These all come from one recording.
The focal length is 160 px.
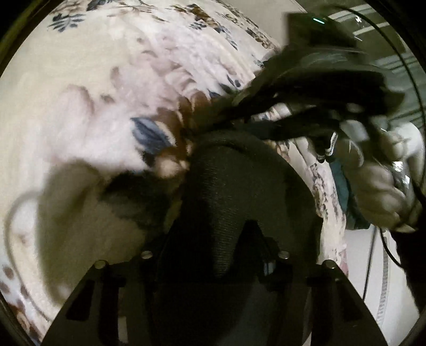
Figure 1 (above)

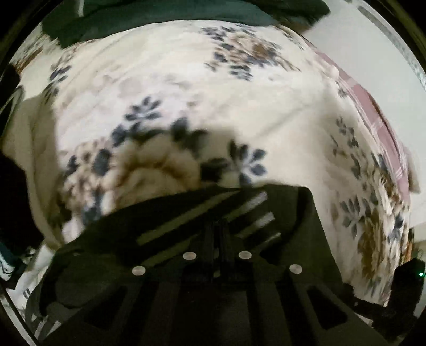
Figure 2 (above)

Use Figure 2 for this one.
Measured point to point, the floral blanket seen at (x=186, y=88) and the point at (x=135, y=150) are four inches apart.
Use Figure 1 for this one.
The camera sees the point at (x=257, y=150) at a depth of six inches.
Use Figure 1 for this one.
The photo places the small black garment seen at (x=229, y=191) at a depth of five inches.
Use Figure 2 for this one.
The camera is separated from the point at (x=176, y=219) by five inches.
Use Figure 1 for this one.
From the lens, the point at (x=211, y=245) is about four inches away.
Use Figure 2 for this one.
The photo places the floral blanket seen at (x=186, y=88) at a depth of eight inches.
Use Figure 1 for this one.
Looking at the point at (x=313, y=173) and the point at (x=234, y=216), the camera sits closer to the point at (x=234, y=216).
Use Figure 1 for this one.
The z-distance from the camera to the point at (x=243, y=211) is five inches.
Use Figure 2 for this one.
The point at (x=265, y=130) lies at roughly eight inches from the camera.
